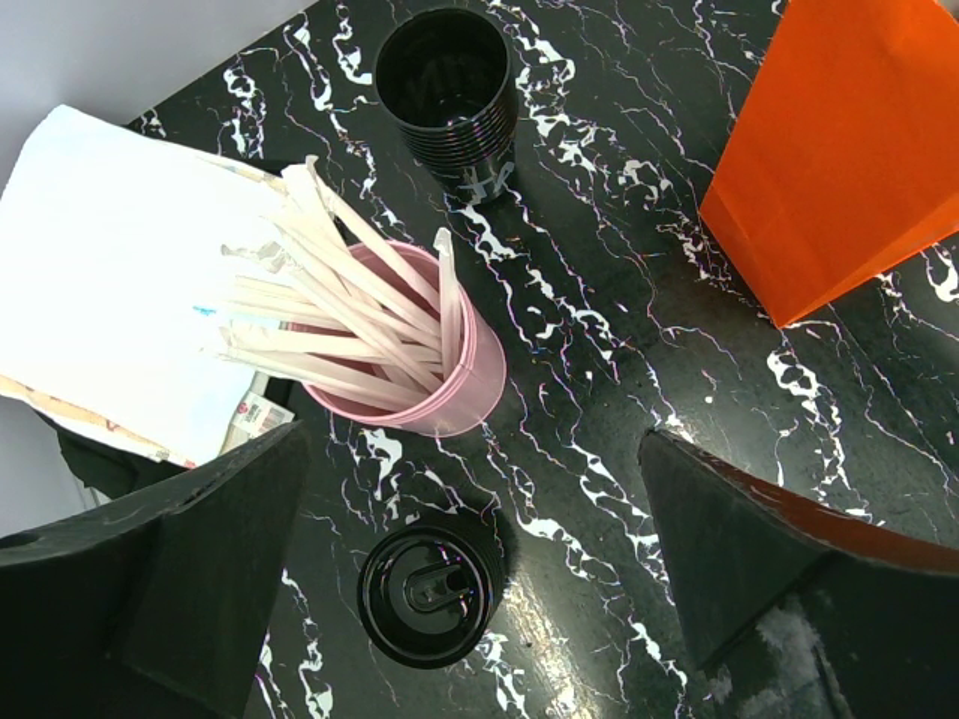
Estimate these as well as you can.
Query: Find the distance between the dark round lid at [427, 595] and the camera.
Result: 389 mm
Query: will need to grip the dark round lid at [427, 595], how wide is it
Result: 87 mm
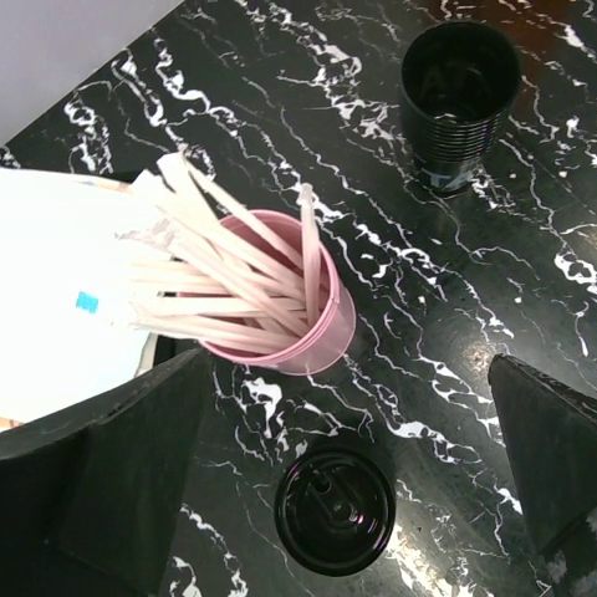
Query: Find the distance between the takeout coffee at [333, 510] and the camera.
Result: 365 mm
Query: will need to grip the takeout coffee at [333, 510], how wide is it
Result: 90 mm
